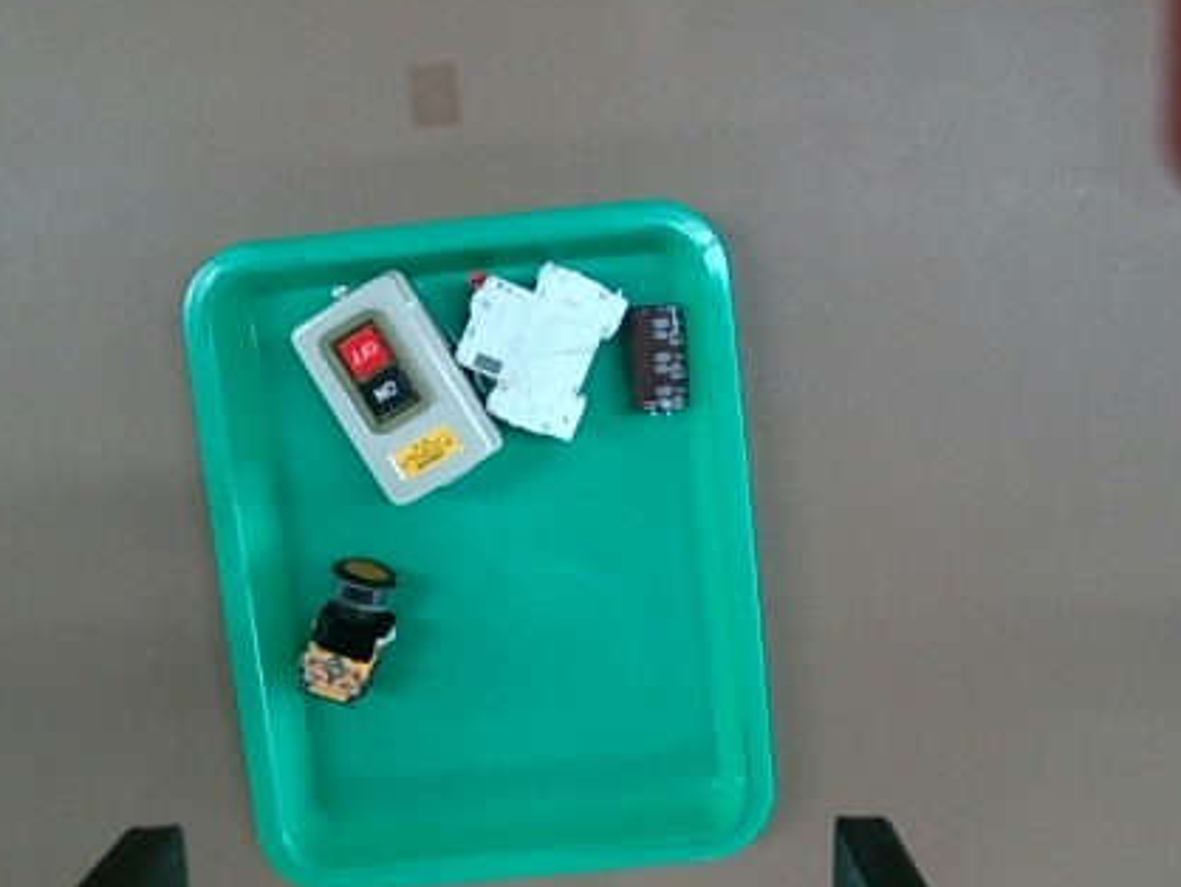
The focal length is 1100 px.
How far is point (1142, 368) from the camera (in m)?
0.549
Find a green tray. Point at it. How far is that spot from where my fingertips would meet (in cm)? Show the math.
Where the fingertips would meet: at (516, 841), depth ~ 16.4 cm
Green tray: at (521, 826), depth ~ 57.1 cm
Ahead = object depth - fingertip depth = 57.1 - 16.4 = 40.7 cm
Right of the fingertips ~ -2.3 cm
Down from the fingertips ~ 14.6 cm
Straight-line distance = sqrt(ahead**2 + right**2 + down**2) = sqrt(40.7**2 + (-2.3)**2 + 14.6**2) = 43.3 cm
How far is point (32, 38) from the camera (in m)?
0.532
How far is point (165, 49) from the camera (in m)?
0.533
